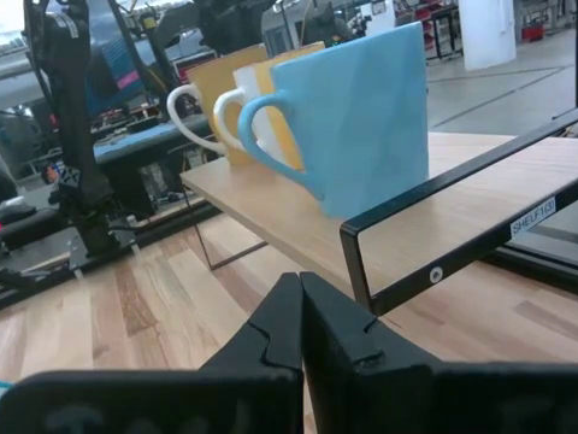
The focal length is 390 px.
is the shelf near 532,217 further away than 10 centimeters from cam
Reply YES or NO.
YES
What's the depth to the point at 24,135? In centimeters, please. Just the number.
368.3
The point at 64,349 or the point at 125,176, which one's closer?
point at 64,349
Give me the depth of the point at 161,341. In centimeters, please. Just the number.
43.0
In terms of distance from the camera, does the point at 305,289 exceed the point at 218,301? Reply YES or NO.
NO
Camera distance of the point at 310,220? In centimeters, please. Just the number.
25.5
